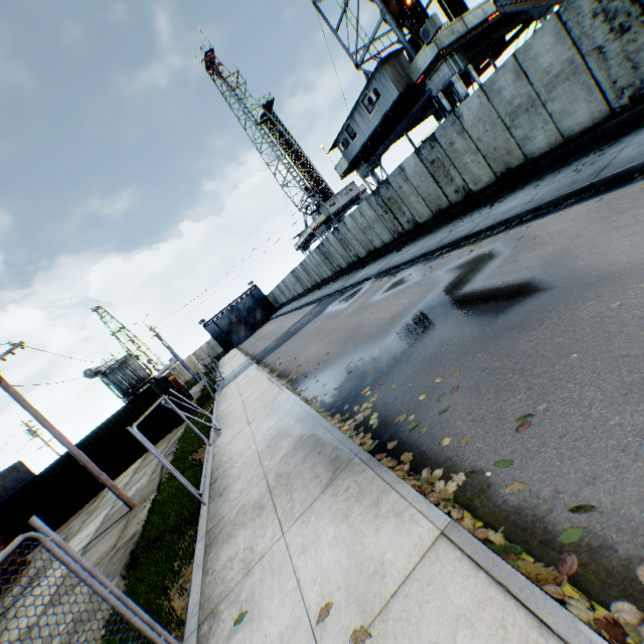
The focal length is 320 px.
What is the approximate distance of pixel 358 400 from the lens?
248 inches

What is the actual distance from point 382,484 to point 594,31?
11147mm

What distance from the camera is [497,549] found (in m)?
2.48

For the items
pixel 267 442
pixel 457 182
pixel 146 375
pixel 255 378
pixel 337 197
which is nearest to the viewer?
pixel 267 442

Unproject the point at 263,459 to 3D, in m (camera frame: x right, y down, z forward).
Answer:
(-1.20, 2.80, 6.56)

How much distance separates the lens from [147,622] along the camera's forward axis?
3342mm

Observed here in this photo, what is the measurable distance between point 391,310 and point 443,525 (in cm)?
758

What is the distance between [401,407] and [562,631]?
11.0 feet

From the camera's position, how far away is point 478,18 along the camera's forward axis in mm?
15727

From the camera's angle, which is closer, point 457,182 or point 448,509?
point 448,509

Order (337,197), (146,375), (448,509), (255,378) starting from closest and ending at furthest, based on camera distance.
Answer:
1. (448,509)
2. (255,378)
3. (146,375)
4. (337,197)

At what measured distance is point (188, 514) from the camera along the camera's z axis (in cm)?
700

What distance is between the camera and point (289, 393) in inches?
362

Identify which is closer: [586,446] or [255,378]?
[586,446]

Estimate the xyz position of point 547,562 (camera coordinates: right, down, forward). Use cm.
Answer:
(157, 167, 223)

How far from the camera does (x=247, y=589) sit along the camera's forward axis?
12.2 feet

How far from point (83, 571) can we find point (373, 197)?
18.1 m

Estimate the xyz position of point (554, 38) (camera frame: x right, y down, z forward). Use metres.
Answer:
(5.92, -7.20, 8.18)

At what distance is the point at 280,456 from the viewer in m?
6.13

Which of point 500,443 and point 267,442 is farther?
point 267,442

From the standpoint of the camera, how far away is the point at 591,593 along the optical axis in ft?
6.47

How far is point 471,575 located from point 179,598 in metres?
4.72

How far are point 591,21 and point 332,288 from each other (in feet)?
63.7
